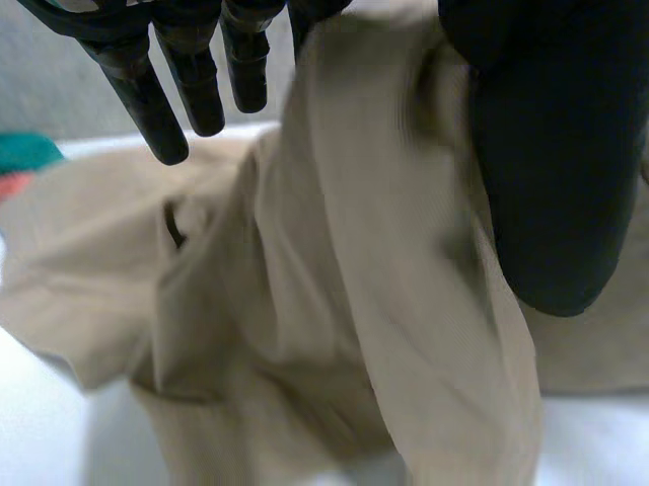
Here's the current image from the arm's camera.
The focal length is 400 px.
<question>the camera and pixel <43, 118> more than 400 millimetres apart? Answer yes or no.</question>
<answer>Yes.</answer>
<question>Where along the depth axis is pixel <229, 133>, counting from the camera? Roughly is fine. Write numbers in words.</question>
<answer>Seven hundred eighteen millimetres.</answer>
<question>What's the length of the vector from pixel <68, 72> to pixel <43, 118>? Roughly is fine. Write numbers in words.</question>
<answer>Eighty-six millimetres.</answer>
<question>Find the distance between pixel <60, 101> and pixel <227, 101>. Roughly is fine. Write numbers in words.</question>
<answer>Two hundred sixty-seven millimetres.</answer>
